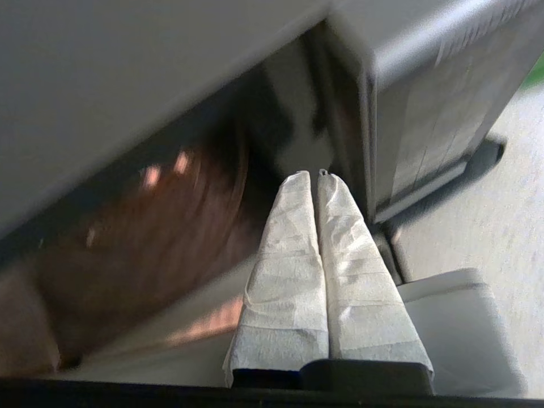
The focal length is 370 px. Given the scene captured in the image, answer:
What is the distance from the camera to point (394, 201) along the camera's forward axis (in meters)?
0.31

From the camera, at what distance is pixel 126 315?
383 millimetres

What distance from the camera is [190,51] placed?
4.53 inches

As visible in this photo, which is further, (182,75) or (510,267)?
(510,267)

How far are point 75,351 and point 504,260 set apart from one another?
0.44 m

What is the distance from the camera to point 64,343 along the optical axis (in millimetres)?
384

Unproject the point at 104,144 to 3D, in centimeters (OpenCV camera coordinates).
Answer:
(-5.4, -1.9, 11.7)

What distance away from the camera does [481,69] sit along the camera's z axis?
161 mm

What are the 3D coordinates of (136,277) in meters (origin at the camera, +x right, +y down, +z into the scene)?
(-0.142, 0.077, 0.382)

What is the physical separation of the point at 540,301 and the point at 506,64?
0.25 metres

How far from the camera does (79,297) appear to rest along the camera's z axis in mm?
387

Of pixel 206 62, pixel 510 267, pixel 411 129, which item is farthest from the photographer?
pixel 510 267

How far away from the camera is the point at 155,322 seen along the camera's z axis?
0.39 meters

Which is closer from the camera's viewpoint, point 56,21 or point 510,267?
point 56,21

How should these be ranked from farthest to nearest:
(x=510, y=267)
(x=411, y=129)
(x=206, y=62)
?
1. (x=510, y=267)
2. (x=411, y=129)
3. (x=206, y=62)

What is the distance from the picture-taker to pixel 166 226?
38.3cm

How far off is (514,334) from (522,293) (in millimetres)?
37

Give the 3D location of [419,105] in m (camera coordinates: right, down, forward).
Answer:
(0.065, -0.044, 0.161)

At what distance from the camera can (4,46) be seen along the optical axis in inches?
5.51

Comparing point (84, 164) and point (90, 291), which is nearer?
point (84, 164)

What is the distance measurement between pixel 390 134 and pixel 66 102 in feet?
0.44

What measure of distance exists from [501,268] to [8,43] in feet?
1.27

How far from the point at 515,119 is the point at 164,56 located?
36.5 cm
